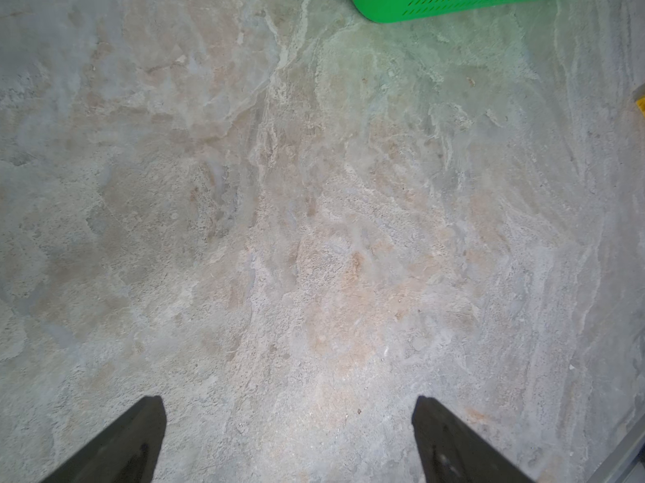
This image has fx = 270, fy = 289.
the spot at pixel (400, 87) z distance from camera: 27 cm
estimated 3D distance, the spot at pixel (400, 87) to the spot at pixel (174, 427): 33 cm
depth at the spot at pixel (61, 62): 18 cm
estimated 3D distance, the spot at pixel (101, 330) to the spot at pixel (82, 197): 9 cm
